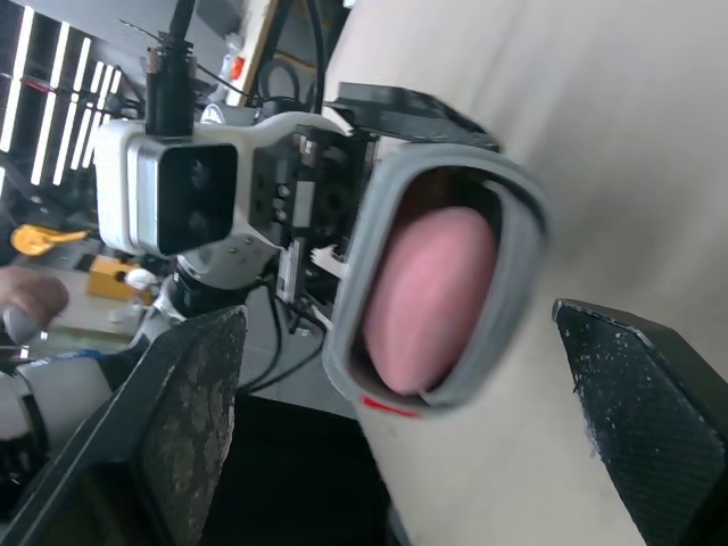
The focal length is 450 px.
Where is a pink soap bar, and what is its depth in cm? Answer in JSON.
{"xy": [427, 296], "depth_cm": 9.3}
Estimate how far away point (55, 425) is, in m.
0.27
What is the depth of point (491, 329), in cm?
9.5
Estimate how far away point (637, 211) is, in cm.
16.6
